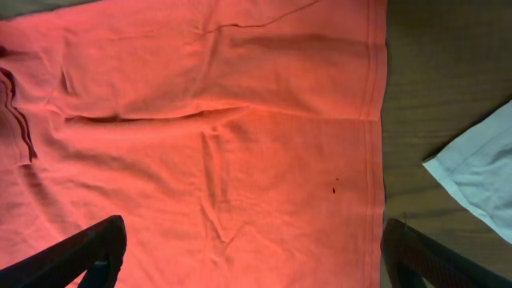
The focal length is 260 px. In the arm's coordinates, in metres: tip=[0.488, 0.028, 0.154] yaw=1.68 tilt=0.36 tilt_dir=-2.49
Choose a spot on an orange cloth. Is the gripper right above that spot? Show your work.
Orange cloth: at (200, 102)
Spot straight below the gripper: (286, 159)
Gap right in the picture ≈ -0.087 m
Gap up in the picture ≈ 0.054 m
Picture right, in the arm's axes = (cos(yaw), sin(yaw)) = (cos(1.68), sin(1.68)) = (-0.109, 0.994)
Picture up, in the arm's axes = (-sin(yaw), cos(yaw)) = (-0.994, -0.109)
Move = gap right × picture right + gap up × picture up = -0.087 × (-0.109, 0.994) + 0.054 × (-0.994, -0.109) = (-0.044, -0.092) m
New position = tip + move = (0.488, 0.028) + (-0.044, -0.092) = (0.444, -0.064) m
Length of the move = √((-0.044)² + (-0.092)²) = 0.102 m
Lined up (within 0.02 m)? 0.102 ≥ 0.02, so no
